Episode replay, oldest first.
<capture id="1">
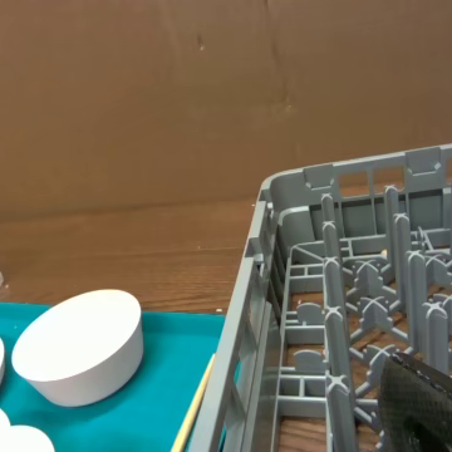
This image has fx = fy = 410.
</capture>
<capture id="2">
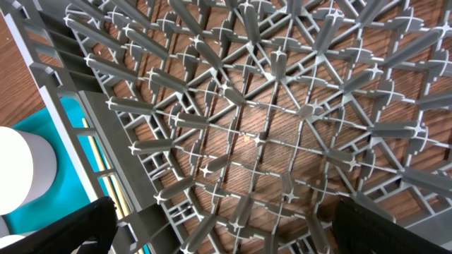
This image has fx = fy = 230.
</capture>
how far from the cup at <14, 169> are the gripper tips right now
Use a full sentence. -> Measured from the fingertips, the cup at <14, 169> is 0.346 metres away.
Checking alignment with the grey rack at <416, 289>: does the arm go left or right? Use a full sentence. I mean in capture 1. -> Relative to the gripper, the grey rack at <416, 289> is on the right.
